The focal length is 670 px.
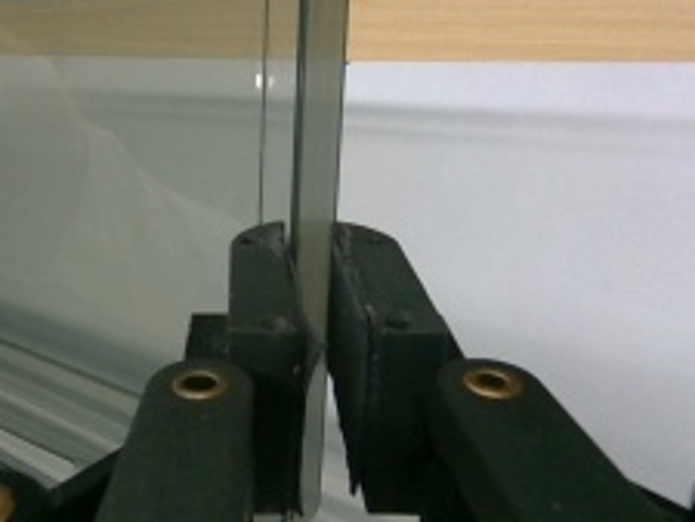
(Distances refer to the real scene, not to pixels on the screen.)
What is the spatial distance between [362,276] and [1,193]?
11.1 cm

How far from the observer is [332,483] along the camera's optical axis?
0.146m

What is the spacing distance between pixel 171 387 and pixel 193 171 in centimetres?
7.1

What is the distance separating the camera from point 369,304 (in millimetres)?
84

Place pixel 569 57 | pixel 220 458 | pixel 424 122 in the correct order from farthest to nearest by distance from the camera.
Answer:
pixel 569 57, pixel 424 122, pixel 220 458

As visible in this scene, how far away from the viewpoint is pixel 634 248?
176mm

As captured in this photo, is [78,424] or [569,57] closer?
[78,424]

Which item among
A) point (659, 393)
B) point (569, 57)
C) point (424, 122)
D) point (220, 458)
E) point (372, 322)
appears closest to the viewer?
point (220, 458)

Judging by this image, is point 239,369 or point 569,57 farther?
point 569,57

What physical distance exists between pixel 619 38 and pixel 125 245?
21.0 cm

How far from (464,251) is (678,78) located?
0.281 ft

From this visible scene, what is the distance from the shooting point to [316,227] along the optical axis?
0.328ft

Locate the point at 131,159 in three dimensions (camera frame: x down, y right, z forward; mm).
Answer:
(-22, -46, 138)

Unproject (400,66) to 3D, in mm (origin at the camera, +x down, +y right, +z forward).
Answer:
(-72, 19, 252)

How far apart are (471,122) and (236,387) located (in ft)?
0.561

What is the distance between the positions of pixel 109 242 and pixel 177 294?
2.1 cm

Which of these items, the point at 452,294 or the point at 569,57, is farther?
the point at 569,57

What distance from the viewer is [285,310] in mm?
81

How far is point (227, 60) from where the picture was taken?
4.68 inches

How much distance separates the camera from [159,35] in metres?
0.125

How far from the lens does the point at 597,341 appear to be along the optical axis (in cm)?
16.2

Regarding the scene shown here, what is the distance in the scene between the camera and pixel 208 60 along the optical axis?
12.1 centimetres

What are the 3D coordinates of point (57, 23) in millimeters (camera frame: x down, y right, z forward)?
(-52, -63, 138)
